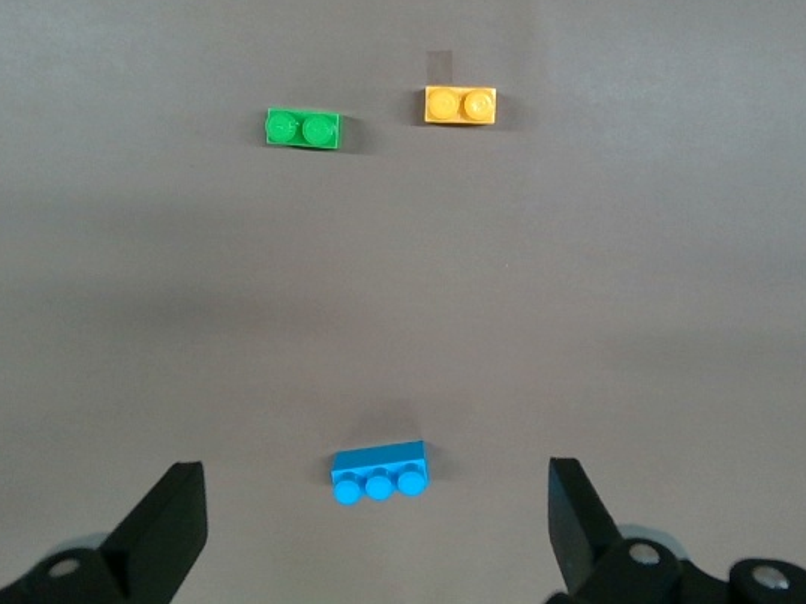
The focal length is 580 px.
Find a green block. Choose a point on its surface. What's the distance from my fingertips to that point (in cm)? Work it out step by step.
Where the fingertips would meet: at (380, 470), depth ≈ 16.4 cm
Green block: at (289, 128), depth ≈ 49.7 cm
Forward = object depth − fingertip depth = 49.7 − 16.4 = 33.3 cm
Right of the fingertips ≈ -9.8 cm
Down from the fingertips ≈ -16.7 cm
Distance = √(forward² + right² + down²) = √(33.3² + (-9.8)² + (-16.7)²) = 38.5 cm
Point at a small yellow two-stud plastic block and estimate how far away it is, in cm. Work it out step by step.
Pixel: (450, 105)
Edge pixels: (426, 104), (495, 104)
Span in pixels = 495 − 426 = 69 px
Actual span ≈ 6.0 cm
Distance = focal length × actual span / span in pixels = 580 × 6.0 / 69 = 50.4 cm
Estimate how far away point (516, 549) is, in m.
0.638
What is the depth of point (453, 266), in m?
0.576
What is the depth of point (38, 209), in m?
0.557
